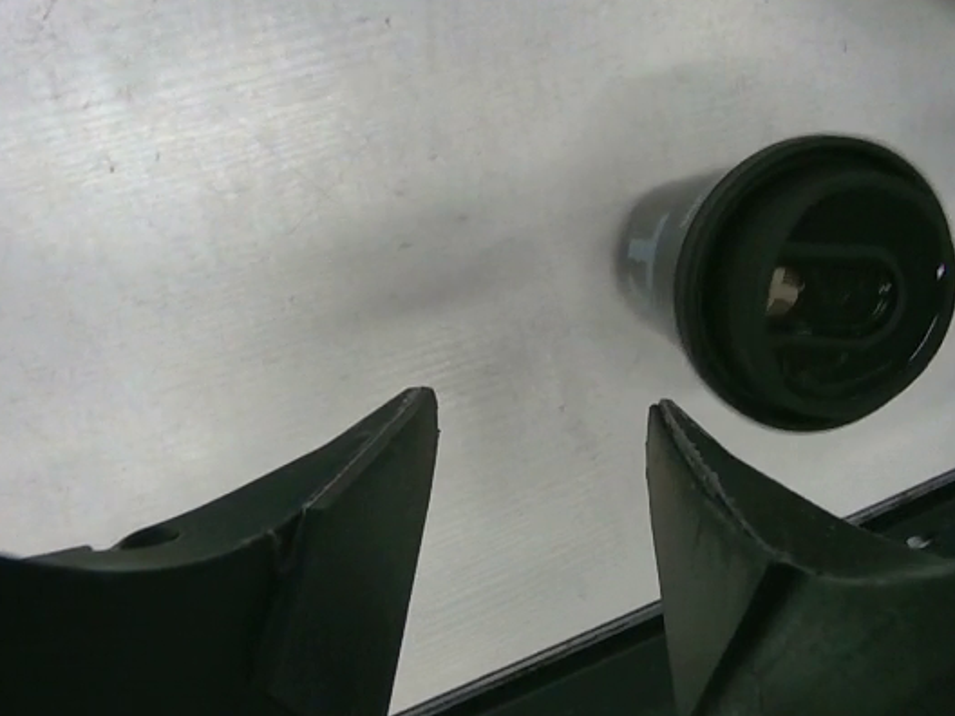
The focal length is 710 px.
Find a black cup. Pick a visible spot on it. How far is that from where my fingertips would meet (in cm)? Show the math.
Where the fingertips would meet: at (538, 410), depth ≈ 14.9 cm
Black cup: at (796, 273), depth ≈ 19.6 cm
Ahead = object depth - fingertip depth = 19.6 - 14.9 = 4.7 cm
Right of the fingertips ≈ 7.0 cm
Down from the fingertips ≈ -3.2 cm
Total distance = √(ahead² + right² + down²) = √(4.7² + 7.0² + (-3.2)²) = 9.0 cm
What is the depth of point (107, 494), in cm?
25.5
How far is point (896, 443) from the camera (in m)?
0.36
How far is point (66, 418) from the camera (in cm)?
24.6
